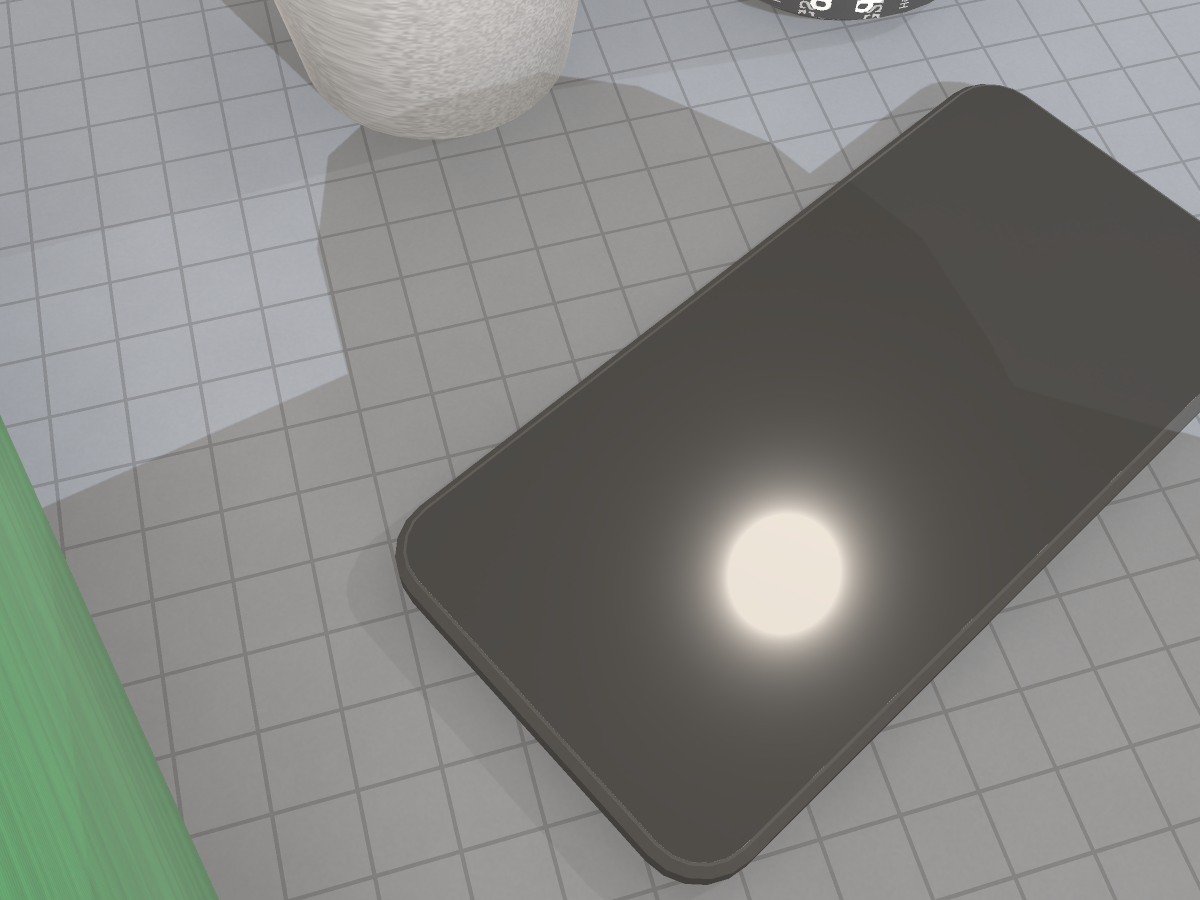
(1) the depth at the phone at x=819, y=475, in cm?
Solution: 21.3
(2) Need depth of the spot at x=277, y=13 from the camera. I need it in cm.
Solution: 27.2
(3) Which one is closer up, the spot at x=1175, y=734 or the spot at x=972, y=142?
Solution: spot at x=1175, y=734
